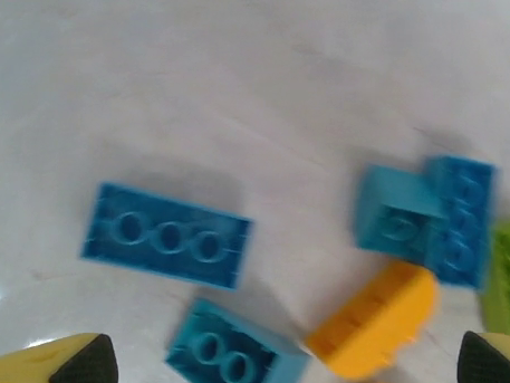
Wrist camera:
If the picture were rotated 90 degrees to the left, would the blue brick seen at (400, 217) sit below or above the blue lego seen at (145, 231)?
above
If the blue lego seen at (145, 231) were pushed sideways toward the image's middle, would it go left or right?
right
